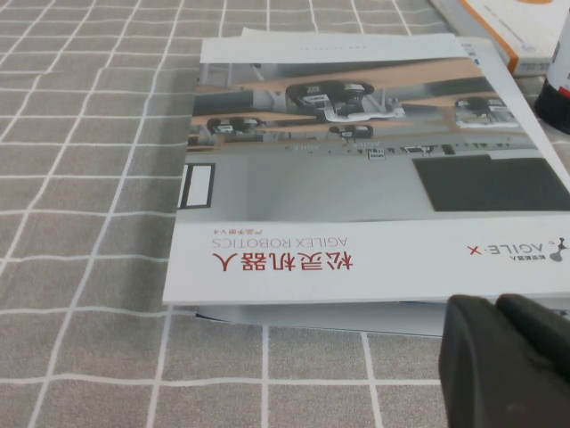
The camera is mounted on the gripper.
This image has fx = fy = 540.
Operator: Guess how far the spot at pixel (6, 255) is from the lens. Report lengths in cm. Tell me briefly.
Robot: That's 31.0 centimeters.
Operator: Find the distance between the spot at pixel (331, 267) and the camera. Report lengths in cm. Tell me briefly.
Robot: About 25.2 centimeters.
Operator: Give me the depth of the spot at pixel (348, 344). Report lengths in cm. Tell me briefly.
Robot: Its depth is about 25.5 centimeters.
Operator: Estimate the camera's range to the spot at pixel (56, 37). Report lengths in cm. Tell me briefly.
Robot: I'd say 53.3 centimeters.
Operator: Distance between the spot at pixel (56, 37) and the spot at pixel (93, 19) please
Report lengths in cm. Tell me briefly.
Robot: Around 5.0 centimeters.
Operator: the depth at the spot at pixel (93, 19), in cm? Tell me briefly.
Robot: Maybe 56.5 centimeters.
Operator: How far does the spot at pixel (83, 137) lie from the point of view of this shot, in cm? Tell me briefly.
Robot: The spot at pixel (83, 137) sits about 39.7 centimeters away.
